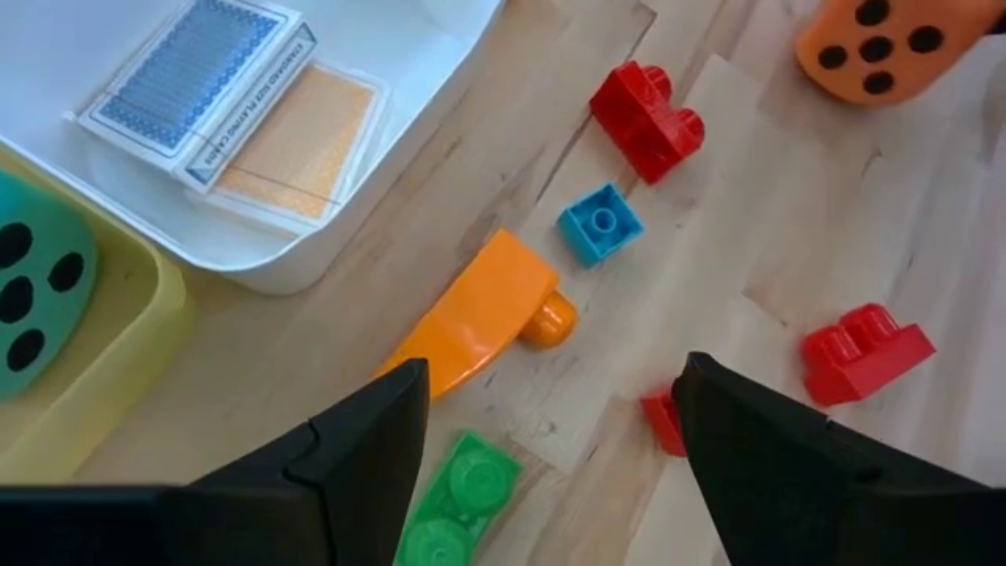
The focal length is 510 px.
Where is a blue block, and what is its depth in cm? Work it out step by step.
Location: (599, 222)
Edges: (568, 245), (627, 205)
Apparent span = √((627 − 568)² + (245 − 205)²) = 71 px
True span ≈ 3.8 cm
Distance = focal length × true span ÷ apparent span = 510 × 3.8 ÷ 71 = 27.3 cm
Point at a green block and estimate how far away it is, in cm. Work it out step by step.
Location: (469, 494)
Edges: (428, 494), (485, 530)
Apparent span = √((485 − 428)² + (530 − 494)²) = 67 px
True span ≈ 2.9 cm
Distance = focal length × true span ÷ apparent span = 510 × 2.9 ÷ 67 = 22.1 cm
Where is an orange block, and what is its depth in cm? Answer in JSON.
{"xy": [500, 304], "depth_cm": 23.4}
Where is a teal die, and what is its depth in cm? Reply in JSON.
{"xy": [47, 238], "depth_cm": 18.6}
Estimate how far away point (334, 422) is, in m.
0.075
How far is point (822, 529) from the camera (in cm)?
6.3
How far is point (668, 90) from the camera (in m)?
0.293
